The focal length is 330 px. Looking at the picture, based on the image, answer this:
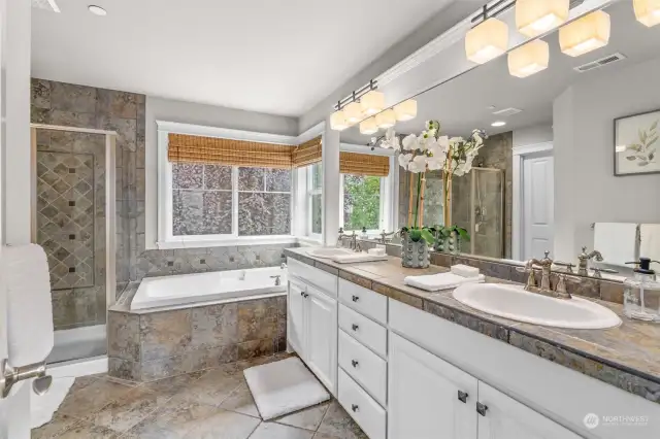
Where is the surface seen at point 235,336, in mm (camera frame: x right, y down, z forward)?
(-766, 950, 2639)

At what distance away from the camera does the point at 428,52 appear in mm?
1925

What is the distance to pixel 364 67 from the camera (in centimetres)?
251

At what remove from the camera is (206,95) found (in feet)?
10.5

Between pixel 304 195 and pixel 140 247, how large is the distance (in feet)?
5.81

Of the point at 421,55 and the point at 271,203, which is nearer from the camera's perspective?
the point at 421,55

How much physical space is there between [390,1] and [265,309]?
2.35 m

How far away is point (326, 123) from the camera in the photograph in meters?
3.10

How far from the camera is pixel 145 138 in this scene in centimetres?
321

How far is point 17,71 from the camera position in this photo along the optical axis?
24.9 inches

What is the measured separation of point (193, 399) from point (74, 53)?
8.48 ft

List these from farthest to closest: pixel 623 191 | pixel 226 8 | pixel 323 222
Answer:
pixel 323 222
pixel 226 8
pixel 623 191

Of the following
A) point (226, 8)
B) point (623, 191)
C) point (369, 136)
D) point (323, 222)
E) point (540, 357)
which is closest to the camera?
point (540, 357)

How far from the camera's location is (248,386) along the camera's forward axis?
2266 mm

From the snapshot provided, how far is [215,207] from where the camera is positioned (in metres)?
3.60

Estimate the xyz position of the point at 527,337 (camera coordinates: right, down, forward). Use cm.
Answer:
(53, 32, 87)

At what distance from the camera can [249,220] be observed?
12.3 feet

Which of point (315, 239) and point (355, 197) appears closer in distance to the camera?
point (355, 197)

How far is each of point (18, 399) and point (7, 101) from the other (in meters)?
0.57

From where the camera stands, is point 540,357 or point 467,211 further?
point 467,211

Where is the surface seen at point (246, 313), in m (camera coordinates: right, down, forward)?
(-0.68, 0.78, 2.68)

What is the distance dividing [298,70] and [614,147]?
6.95ft

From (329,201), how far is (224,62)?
143 centimetres
